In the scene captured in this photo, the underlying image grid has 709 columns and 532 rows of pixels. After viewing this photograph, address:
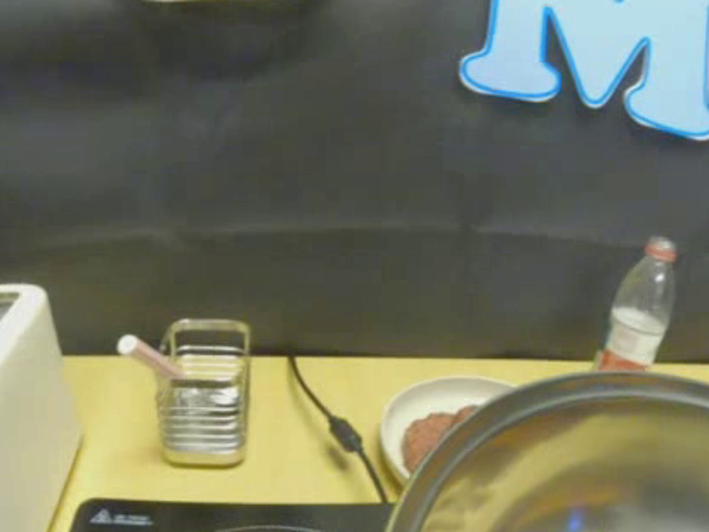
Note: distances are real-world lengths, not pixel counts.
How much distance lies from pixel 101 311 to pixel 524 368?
0.530 metres

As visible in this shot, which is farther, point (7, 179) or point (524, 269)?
point (524, 269)

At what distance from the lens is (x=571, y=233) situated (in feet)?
2.077

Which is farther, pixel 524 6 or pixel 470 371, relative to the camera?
pixel 470 371

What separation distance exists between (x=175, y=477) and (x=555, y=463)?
346 millimetres

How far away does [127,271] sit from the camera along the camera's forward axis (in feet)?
1.890

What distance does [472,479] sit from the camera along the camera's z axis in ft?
0.609

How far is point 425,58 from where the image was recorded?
53.5 cm

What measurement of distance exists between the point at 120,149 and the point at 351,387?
38.1 cm

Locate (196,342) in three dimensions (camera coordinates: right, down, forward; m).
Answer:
(-0.150, 0.080, 0.506)

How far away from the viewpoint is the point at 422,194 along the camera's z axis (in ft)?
1.946

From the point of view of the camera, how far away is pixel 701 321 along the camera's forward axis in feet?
2.339

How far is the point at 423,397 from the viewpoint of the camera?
54.1 cm

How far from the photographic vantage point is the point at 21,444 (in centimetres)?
31.9

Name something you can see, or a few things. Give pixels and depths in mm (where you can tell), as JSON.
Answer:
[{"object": "wire holder", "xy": [208, 390]}, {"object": "steel pot", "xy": [663, 487], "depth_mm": 221}]

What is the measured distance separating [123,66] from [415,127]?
298 mm

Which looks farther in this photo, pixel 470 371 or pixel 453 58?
pixel 470 371

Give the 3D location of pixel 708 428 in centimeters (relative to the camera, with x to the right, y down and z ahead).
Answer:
(17.6, 7.7, 22.0)
